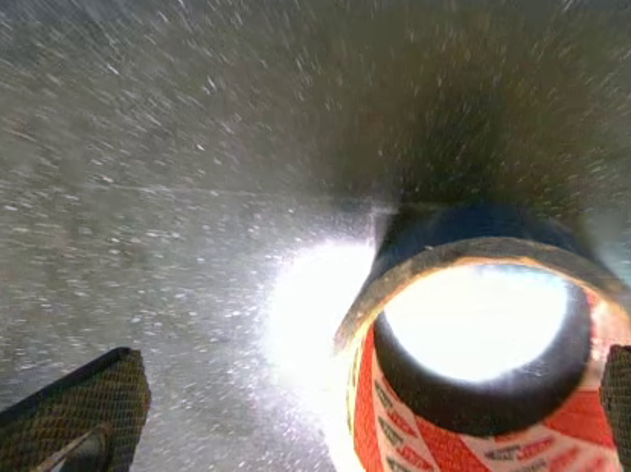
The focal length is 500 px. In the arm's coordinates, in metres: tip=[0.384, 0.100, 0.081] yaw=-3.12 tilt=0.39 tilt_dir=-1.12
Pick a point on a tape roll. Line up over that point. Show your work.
Tape roll: at (488, 343)
Going straight down, the gripper lands at: (394, 313)
Error right in the image ~ 0.026 m
Error up in the image ~ -0.028 m
Image right, in the arm's axes = (cos(yaw), sin(yaw)) = (cos(-3.12), sin(-3.12)) = (-1.000, -0.022)
Image up, in the arm's axes = (-sin(yaw), cos(yaw)) = (0.022, -1.000)
Move = error right * image right + error up * image up = 0.026 * (-1.000, -0.022) + (-0.028) * (0.022, -1.000) = (-0.027, 0.027) m
Target = tip + move = (0.384, 0.100) + (-0.027, 0.027) = (0.357, 0.127) m
Length of the move = sqrt((-0.027)**2 + 0.027**2) = 0.038 m
Lined up to begin with (within 0.02 m)? 0.038 >= 0.02, so no
